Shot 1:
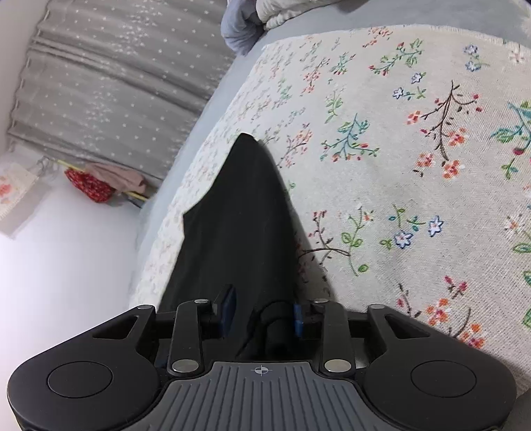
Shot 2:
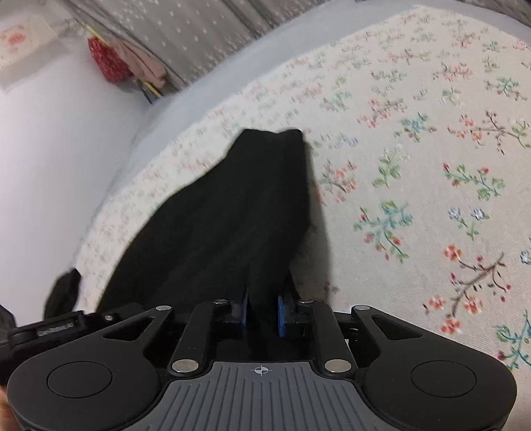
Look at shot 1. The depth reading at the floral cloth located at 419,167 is 128 millimetres.
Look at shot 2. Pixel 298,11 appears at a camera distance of 1545 millimetres.
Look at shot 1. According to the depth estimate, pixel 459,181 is 102 millimetres from the camera.
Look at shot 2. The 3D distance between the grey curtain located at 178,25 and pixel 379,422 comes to 2483 millimetres.
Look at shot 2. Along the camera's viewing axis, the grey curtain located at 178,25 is 1673 millimetres out.
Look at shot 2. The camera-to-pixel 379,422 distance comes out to 34 millimetres.
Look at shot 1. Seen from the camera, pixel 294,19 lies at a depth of 473 millimetres.
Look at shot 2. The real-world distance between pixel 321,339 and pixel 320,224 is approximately 181 millimetres.
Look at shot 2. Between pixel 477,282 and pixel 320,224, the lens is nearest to pixel 477,282.
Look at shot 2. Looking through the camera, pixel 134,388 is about 42 millimetres away.
